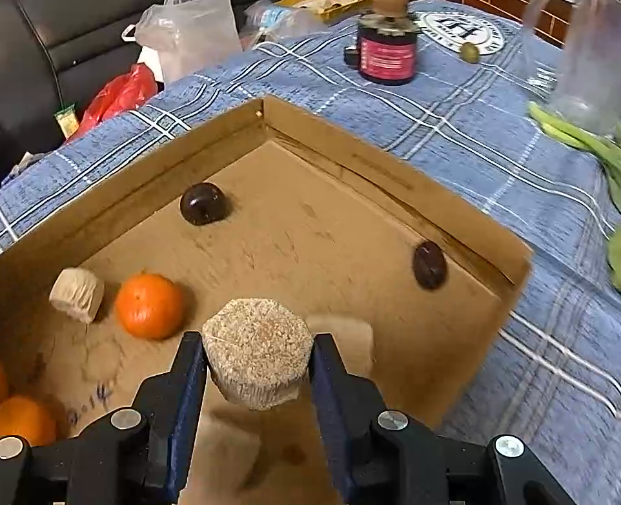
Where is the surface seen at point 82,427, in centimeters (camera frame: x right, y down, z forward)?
(-10.6, 8.6, 15.4)

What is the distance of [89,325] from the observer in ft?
0.616

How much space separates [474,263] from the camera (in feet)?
0.674

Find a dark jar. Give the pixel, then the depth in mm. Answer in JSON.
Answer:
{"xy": [386, 50], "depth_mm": 312}

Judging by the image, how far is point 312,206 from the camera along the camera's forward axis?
0.794 feet

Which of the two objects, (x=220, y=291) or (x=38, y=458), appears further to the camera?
(x=220, y=291)

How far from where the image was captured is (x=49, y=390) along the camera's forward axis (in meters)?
0.163

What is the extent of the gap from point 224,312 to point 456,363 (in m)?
0.120

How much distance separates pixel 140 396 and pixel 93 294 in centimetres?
12.0

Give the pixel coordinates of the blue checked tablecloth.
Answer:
[583, 376]

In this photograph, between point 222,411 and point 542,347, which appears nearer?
point 222,411

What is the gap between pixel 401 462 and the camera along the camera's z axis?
69mm

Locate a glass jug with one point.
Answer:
(592, 66)

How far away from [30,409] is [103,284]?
81 mm

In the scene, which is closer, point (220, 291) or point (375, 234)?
point (220, 291)

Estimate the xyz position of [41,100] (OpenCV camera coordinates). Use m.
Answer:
(-0.651, -0.378, 0.759)

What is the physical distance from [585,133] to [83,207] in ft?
1.303

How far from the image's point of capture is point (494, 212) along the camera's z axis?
0.785ft

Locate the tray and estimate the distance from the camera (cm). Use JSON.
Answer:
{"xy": [473, 312], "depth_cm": 19.8}

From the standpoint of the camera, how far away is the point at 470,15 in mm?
445

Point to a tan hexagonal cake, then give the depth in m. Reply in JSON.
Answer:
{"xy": [258, 360], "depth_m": 0.106}

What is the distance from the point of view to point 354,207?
241 mm
